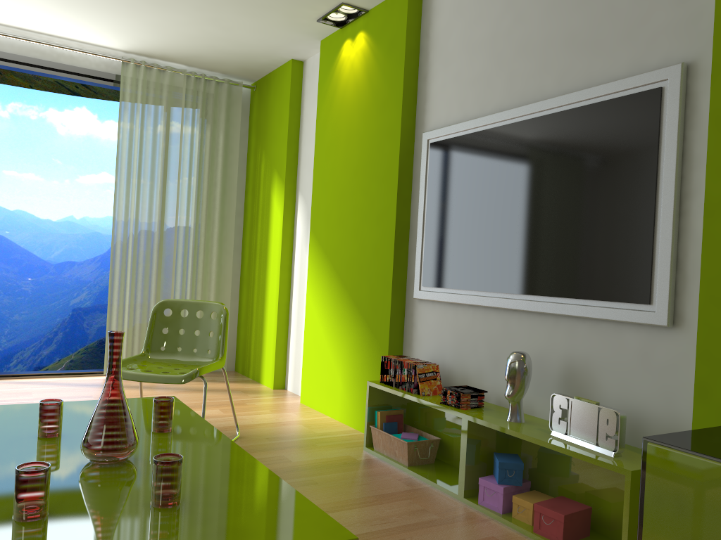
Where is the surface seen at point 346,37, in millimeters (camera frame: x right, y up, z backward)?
(-92, 1564, -4197)

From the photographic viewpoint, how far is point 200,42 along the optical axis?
4709 mm

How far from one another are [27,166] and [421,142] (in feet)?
29.3

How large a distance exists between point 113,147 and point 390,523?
9925 mm

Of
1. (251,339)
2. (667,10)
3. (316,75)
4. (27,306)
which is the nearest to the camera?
(667,10)

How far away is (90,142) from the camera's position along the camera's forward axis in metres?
10.7

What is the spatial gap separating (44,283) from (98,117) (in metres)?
2.97

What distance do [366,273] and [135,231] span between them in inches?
90.5

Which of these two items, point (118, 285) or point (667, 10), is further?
point (118, 285)

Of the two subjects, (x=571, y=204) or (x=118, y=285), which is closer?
(x=571, y=204)

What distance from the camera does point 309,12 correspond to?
4.04m

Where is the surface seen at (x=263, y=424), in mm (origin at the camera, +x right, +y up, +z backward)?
(-597, -952, -3847)

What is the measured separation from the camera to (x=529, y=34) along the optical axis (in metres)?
2.89

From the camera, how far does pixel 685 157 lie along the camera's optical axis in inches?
87.1

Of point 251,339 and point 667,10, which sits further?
point 251,339

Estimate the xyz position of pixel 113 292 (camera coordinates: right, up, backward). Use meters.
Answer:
(-2.01, -0.18, -5.07)

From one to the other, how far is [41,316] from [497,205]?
9611 mm

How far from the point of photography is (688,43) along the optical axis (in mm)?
2224

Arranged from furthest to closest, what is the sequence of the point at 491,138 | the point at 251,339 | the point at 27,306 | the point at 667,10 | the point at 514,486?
the point at 27,306 → the point at 251,339 → the point at 491,138 → the point at 514,486 → the point at 667,10

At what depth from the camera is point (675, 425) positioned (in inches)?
86.4

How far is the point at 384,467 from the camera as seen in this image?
312cm

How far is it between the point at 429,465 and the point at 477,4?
2.37m

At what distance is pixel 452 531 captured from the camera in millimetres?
2388
